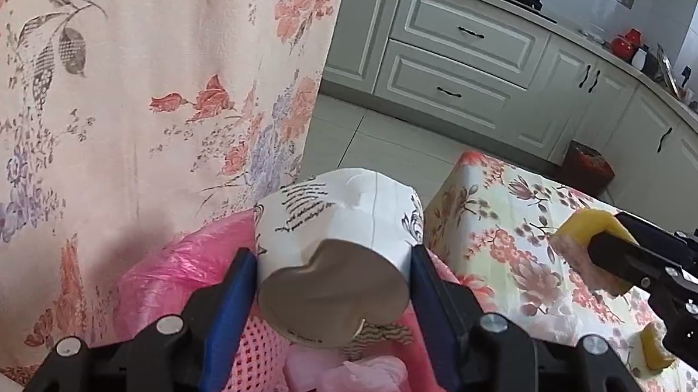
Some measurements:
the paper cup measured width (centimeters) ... 5
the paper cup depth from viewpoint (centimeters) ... 11
